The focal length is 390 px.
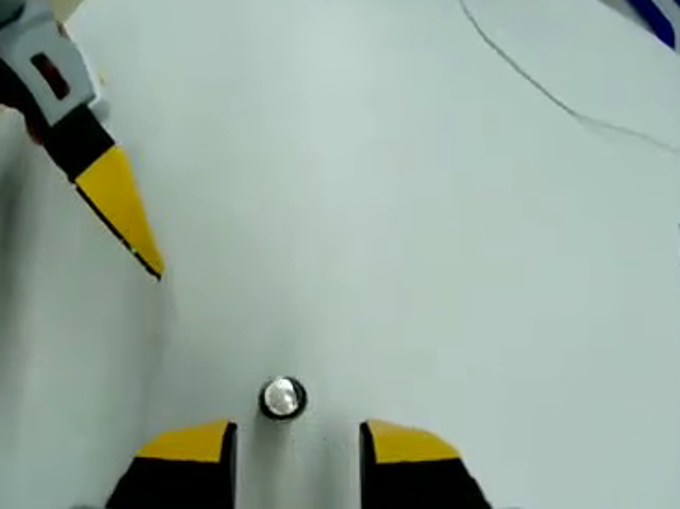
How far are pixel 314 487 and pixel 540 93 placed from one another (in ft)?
1.097

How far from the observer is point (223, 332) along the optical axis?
17.2 cm

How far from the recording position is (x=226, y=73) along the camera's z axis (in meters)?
0.235

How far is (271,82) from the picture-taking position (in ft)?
0.778

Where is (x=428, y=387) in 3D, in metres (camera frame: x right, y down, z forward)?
(0.044, 0.064, 0.178)

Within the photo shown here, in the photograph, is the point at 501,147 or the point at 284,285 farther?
the point at 501,147

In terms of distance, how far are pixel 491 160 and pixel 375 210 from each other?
97mm

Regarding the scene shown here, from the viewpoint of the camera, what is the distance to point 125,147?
0.657ft

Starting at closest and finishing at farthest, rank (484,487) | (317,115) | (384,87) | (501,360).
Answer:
1. (484,487)
2. (501,360)
3. (317,115)
4. (384,87)

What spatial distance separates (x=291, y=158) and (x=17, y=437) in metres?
0.215

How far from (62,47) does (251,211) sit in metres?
0.124

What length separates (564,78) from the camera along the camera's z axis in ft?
1.021

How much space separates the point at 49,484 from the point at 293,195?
19.9 cm

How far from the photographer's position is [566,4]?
1.350 ft

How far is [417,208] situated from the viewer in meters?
0.217

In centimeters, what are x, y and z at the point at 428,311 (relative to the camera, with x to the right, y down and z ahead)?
(4.5, 2.9, 19.3)

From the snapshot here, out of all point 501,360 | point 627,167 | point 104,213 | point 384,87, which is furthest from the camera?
point 627,167

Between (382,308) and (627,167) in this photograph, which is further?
(627,167)

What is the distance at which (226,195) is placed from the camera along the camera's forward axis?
199 mm

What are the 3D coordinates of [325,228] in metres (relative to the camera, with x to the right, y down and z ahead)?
(-0.008, -0.013, 0.202)

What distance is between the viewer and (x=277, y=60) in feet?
0.812

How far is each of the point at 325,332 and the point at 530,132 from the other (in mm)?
217

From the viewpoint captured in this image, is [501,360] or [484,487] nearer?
[484,487]
